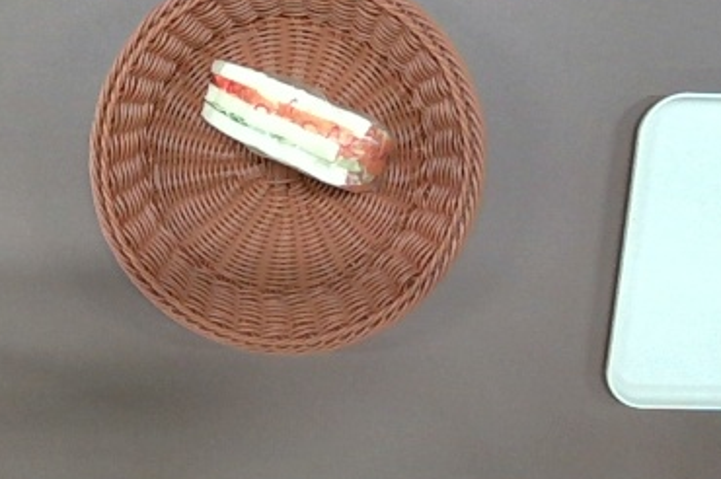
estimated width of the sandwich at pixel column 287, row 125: 5.0 centimeters
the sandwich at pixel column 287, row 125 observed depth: 51.4 centimeters
